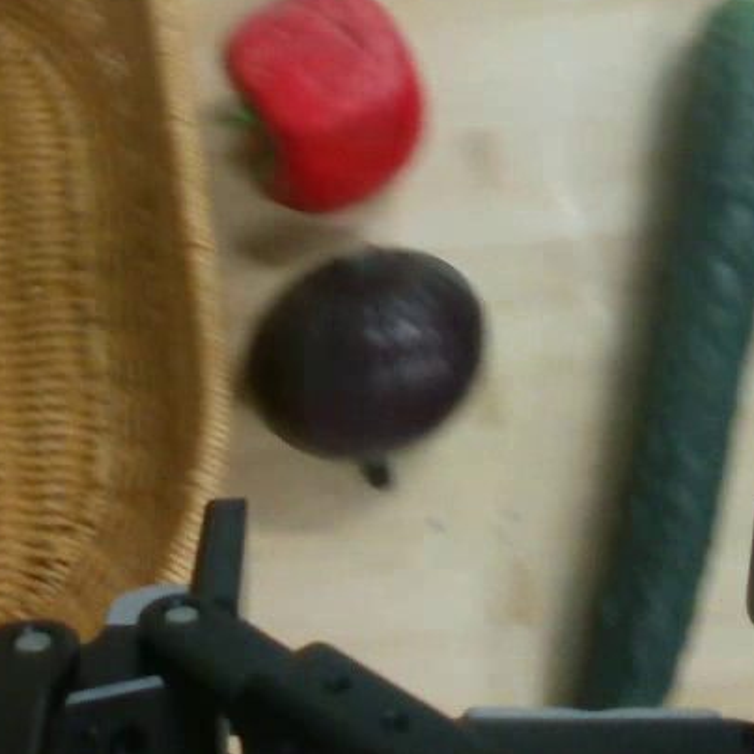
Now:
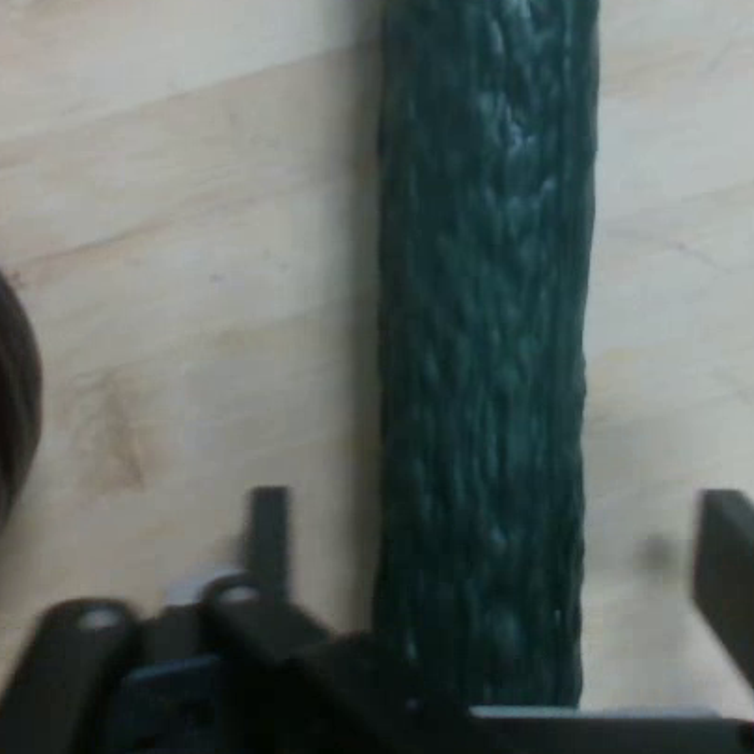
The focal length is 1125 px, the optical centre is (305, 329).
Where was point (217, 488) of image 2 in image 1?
[536, 437]
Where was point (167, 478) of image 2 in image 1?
[511, 427]
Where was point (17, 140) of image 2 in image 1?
[462, 247]
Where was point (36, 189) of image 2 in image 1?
[468, 272]
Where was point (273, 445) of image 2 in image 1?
[568, 422]
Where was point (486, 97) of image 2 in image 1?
[718, 268]
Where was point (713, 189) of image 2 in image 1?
out of view
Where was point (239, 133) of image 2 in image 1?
[575, 264]
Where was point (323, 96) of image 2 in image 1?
[621, 254]
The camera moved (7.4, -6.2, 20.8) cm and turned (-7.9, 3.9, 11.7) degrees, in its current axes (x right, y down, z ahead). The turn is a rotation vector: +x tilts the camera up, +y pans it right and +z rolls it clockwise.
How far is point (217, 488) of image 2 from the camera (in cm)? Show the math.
Same point in image 1: (536, 437)
Lens distortion: small
Without the rotation = (536, 437) rotated by (7.9, -3.9, -11.7) degrees = (459, 241)
Shift in y = 241 - 488 = -247 px
Pixels from centre = 241 - 329 = -88 px
Depth = (focal length * move down - pixels from centre * move ahead) / shift = (1125 * (-6.2) - (-88) * 20.8) / (-247) = (-6975 - (-1830.4)) / (-247) = -5144.6 / (-247) = 20.8 cm
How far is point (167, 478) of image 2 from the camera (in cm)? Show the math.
Same point in image 1: (511, 427)
Lens distortion: small
Without the rotation = (511, 427) rotated by (7.9, -3.9, -11.7) degrees = (433, 237)
Shift in x = 433 - 167 = 266 px
Pixels from centre = 433 - 305 = 128 px
Depth = (focal length * move right - pixels from centre * move ahead) / shift = (1125 * 7.4 - 128 * 20.8) / 266 = (8325 - 2662.4) / 266 = 5662.6 / 266 = 21.3 cm
